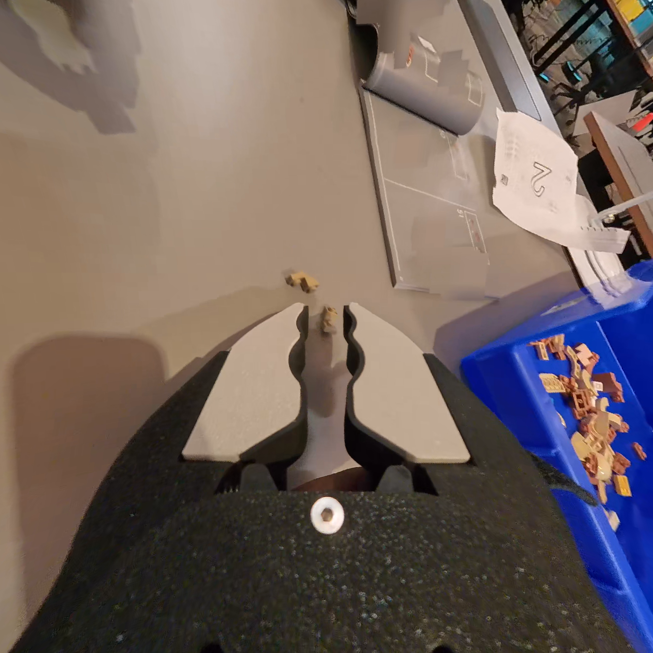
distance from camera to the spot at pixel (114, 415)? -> Maybe 11.1 cm.
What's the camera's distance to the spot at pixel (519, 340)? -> I'd say 15.6 cm.
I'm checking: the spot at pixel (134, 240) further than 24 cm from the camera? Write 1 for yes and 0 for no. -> 0
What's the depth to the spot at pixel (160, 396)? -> Estimated at 12.0 cm.
